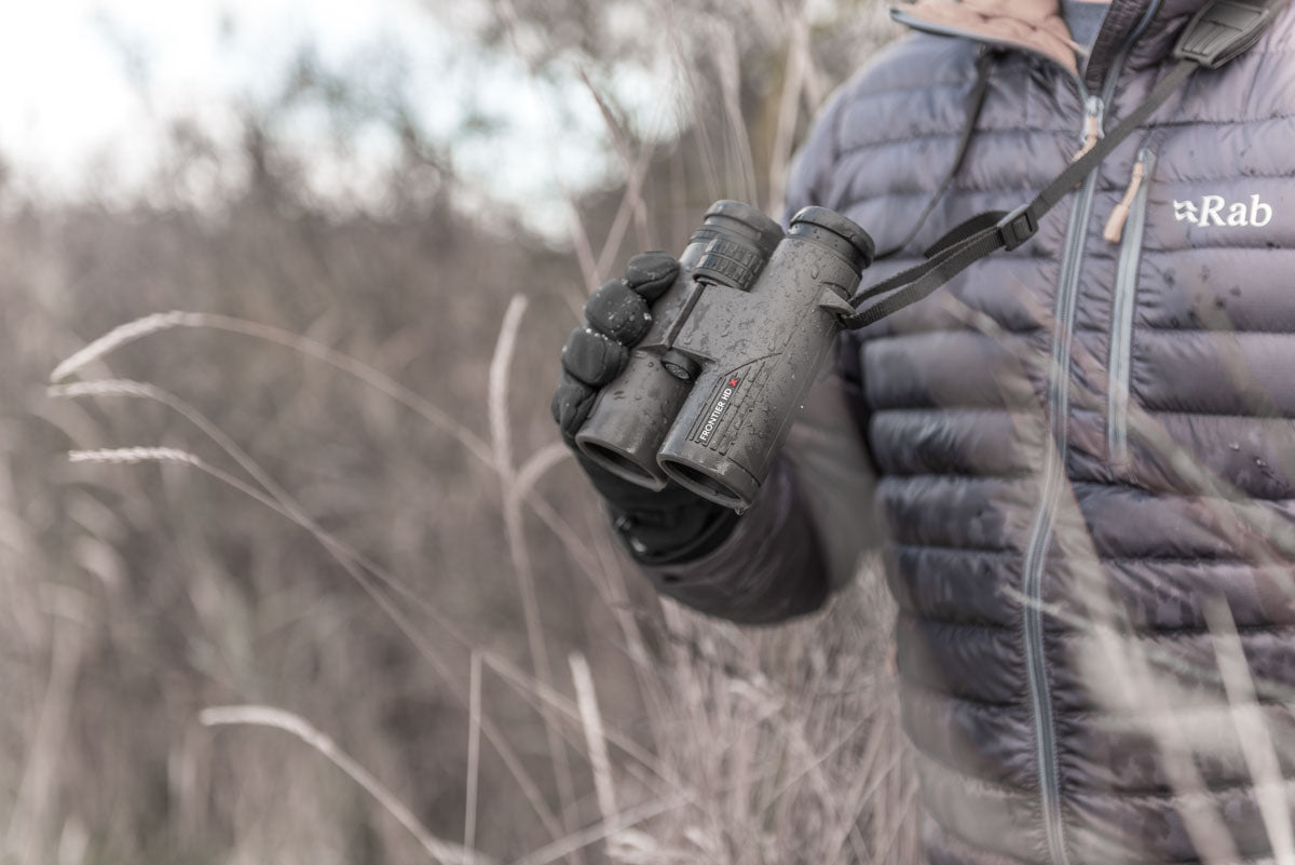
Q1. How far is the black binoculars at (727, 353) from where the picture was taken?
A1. approx. 76.2 cm

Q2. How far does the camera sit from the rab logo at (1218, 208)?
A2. approx. 75.7 cm

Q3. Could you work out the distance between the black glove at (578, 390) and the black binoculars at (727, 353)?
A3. approx. 8.0 cm

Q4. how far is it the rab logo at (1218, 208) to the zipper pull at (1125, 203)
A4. approx. 4.3 cm

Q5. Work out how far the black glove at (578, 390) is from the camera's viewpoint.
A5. approx. 78.9 cm

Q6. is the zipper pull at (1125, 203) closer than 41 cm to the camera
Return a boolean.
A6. false

